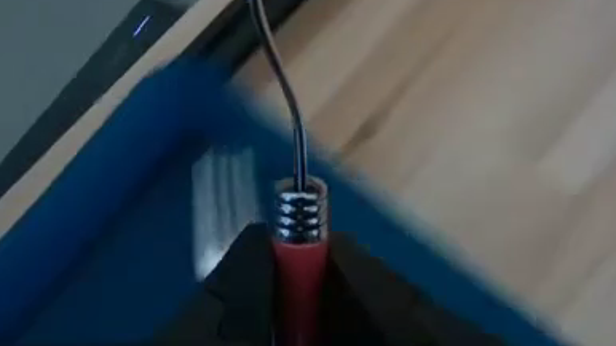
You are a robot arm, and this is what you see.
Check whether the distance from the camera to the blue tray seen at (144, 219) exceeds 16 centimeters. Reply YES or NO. YES
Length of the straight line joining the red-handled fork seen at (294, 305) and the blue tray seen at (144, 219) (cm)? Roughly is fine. 16 centimeters
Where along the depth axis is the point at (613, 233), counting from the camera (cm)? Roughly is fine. 24 centimeters
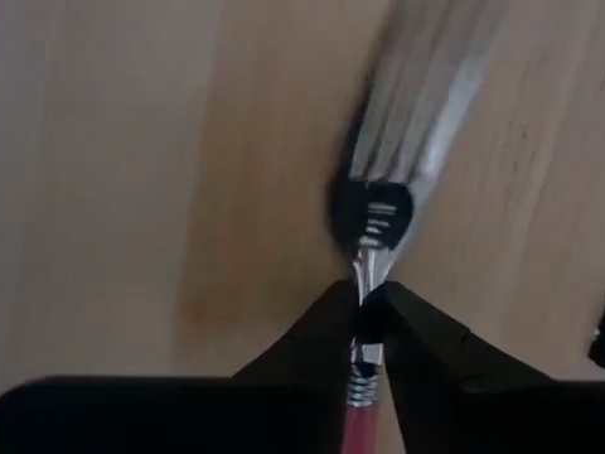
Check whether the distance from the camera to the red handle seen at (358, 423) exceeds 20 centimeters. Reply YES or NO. NO
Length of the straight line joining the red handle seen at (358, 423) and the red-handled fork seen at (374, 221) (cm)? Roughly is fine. 5 centimeters
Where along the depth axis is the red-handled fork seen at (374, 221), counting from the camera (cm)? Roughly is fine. 9 centimeters
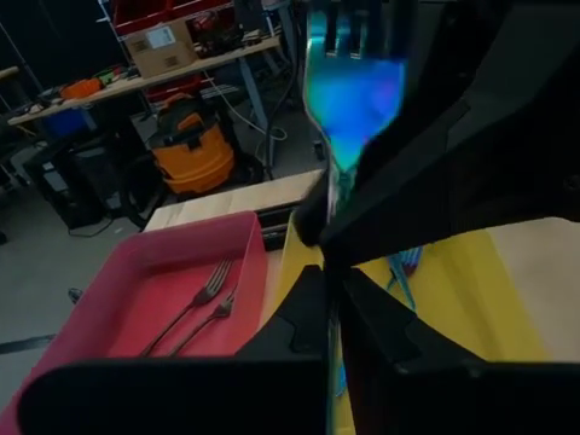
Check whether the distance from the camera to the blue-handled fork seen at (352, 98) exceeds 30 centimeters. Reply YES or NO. NO
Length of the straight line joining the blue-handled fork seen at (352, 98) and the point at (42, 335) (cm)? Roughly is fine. 224 centimeters
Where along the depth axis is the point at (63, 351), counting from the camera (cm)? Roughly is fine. 38 centimeters
